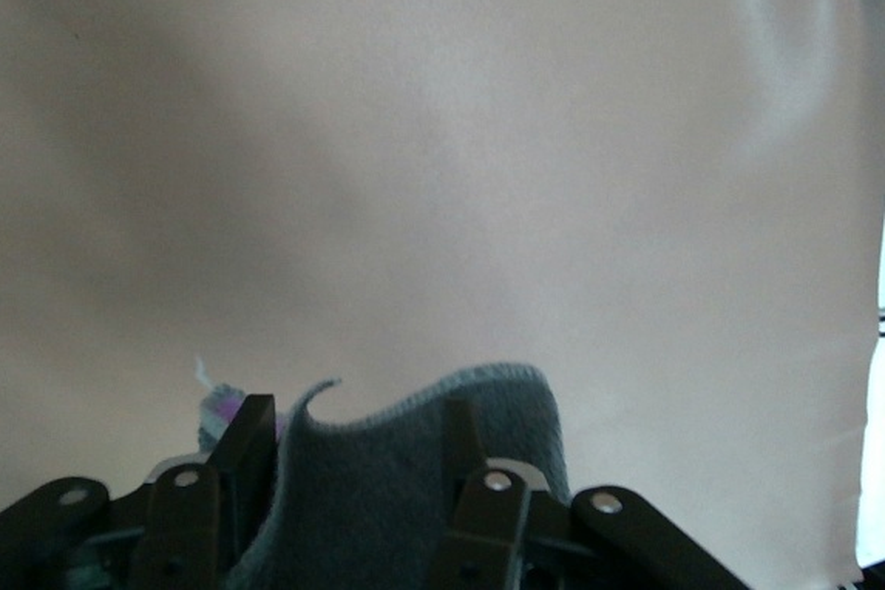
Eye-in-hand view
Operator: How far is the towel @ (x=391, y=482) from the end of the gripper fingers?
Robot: 0.7 in
